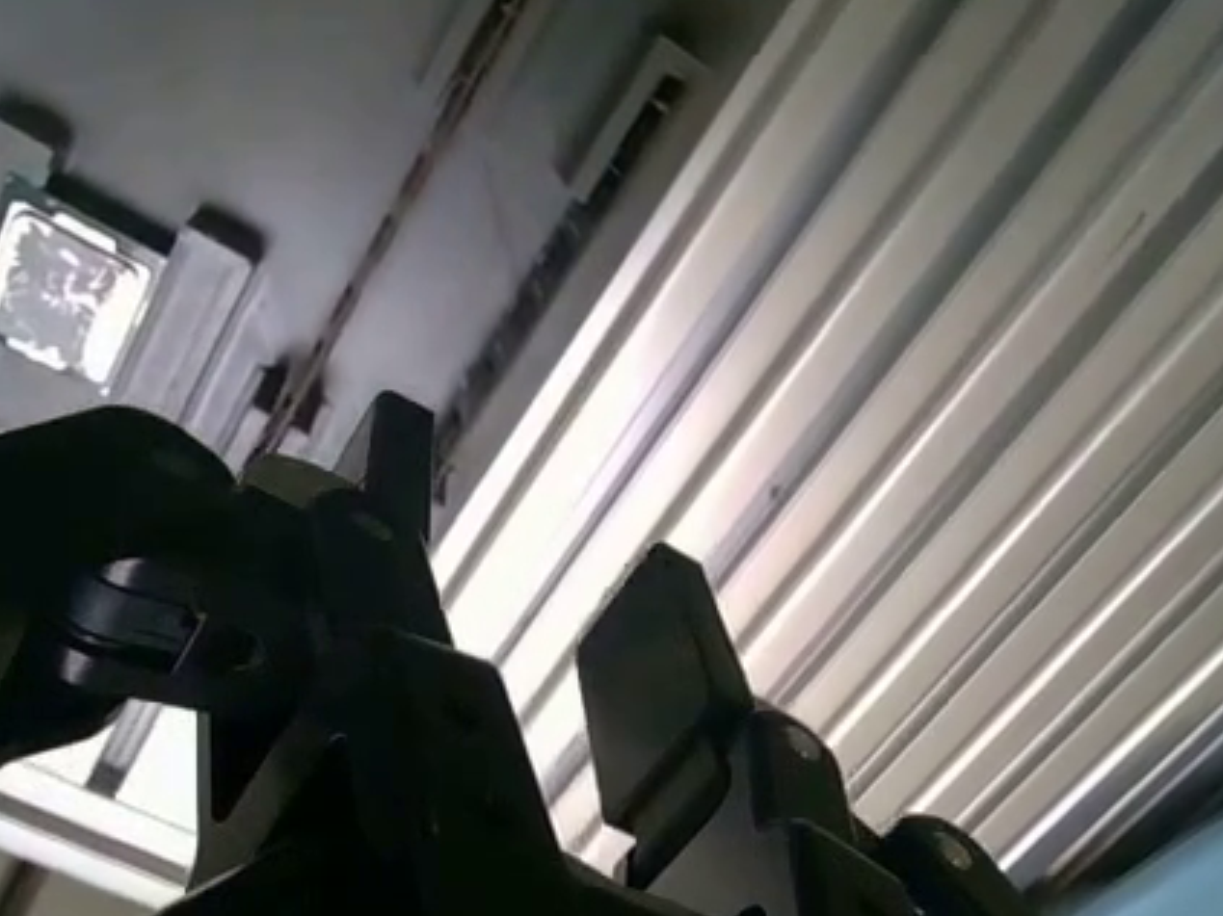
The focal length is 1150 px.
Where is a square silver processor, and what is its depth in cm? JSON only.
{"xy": [59, 287], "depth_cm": 25.2}
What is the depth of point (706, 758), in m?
0.116
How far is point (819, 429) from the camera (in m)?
0.291
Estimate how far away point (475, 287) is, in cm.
26.4
